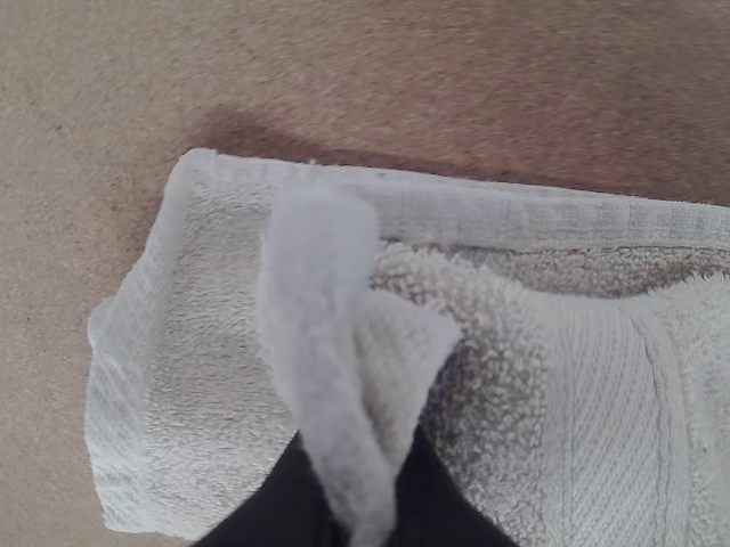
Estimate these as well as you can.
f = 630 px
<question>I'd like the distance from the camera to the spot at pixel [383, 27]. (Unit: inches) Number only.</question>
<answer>6.8</answer>
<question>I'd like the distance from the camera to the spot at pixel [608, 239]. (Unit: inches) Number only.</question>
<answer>6.4</answer>
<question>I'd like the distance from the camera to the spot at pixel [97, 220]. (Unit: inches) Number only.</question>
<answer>7.7</answer>
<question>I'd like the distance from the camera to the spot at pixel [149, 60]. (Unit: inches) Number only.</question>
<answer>7.2</answer>
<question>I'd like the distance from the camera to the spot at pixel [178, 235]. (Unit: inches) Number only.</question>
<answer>6.4</answer>
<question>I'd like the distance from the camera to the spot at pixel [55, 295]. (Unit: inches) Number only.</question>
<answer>8.0</answer>
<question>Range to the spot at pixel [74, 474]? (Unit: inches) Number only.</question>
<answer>8.6</answer>
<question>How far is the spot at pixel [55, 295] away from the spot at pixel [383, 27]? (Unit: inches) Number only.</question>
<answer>5.8</answer>
